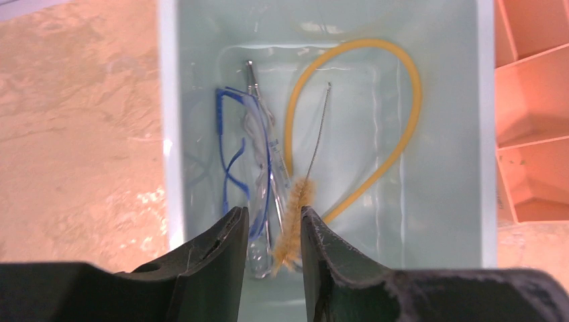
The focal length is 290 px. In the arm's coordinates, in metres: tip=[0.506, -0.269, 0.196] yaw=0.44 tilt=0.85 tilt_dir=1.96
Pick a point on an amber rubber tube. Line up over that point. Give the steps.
Amber rubber tube: pixel (372, 43)
Going straight down, the gripper lands at: (272, 189)
Gap right in the picture: about 0.092 m
Gap up in the picture: about 0.139 m
Picture right, in the arm's axes = (cos(yaw), sin(yaw)) = (cos(0.44), sin(0.44)) = (0.905, 0.426)
Picture up, in the arm's axes = (-sin(yaw), cos(yaw)) = (-0.426, 0.905)
Move = gap right * picture right + gap up * picture up = 0.092 * (0.905, 0.426) + 0.139 * (-0.426, 0.905) = (0.024, 0.165) m
New position = tip + move = (0.506, -0.269) + (0.024, 0.165) = (0.530, -0.104) m
Length of the move = sqrt(0.024^2 + 0.165^2) = 0.167 m
Lined up to begin with (within 0.02 m)? 0.167 >= 0.02, so no
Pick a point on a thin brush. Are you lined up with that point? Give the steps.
Thin brush: pixel (302, 191)
Going straight down, the gripper lands at: (272, 189)
Gap right in the picture: about 0.030 m
Gap up in the picture: about 0.000 m
Picture right, in the arm's axes = (cos(yaw), sin(yaw)) = (cos(0.44), sin(0.44)) = (0.905, 0.426)
Picture up, in the arm's axes = (-sin(yaw), cos(yaw)) = (-0.426, 0.905)
Move = gap right * picture right + gap up * picture up = 0.030 * (0.905, 0.426) + 0.000 * (-0.426, 0.905) = (0.027, 0.013) m
New position = tip + move = (0.506, -0.269) + (0.027, 0.013) = (0.533, -0.256) m
Length of the move = sqrt(0.027^2 + 0.013^2) = 0.030 m
Lined up (within 0.02 m)? 0.030 >= 0.02, so no
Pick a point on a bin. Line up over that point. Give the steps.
Bin: pixel (419, 221)
Going straight down, the gripper lands at: (272, 189)
Gap right in the picture: about 0.136 m
Gap up in the picture: about -0.026 m
Picture right, in the arm's axes = (cos(yaw), sin(yaw)) = (cos(0.44), sin(0.44)) = (0.905, 0.426)
Picture up, in the arm's axes = (-sin(yaw), cos(yaw)) = (-0.426, 0.905)
Move = gap right * picture right + gap up * picture up = 0.136 * (0.905, 0.426) + (-0.026) * (-0.426, 0.905) = (0.134, 0.034) m
New position = tip + move = (0.506, -0.269) + (0.134, 0.034) = (0.640, -0.235) m
Length of the move = sqrt(0.134^2 + 0.034^2) = 0.138 m
Lined up to begin with (within 0.02 m)? 0.138 >= 0.02, so no
